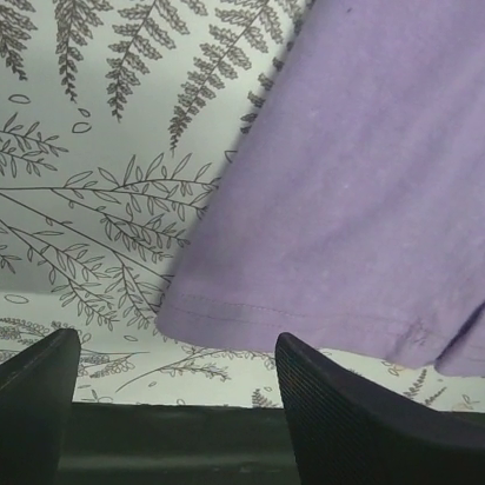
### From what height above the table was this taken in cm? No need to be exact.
12cm

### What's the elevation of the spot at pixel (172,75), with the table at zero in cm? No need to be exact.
0cm

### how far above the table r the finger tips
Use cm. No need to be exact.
3cm

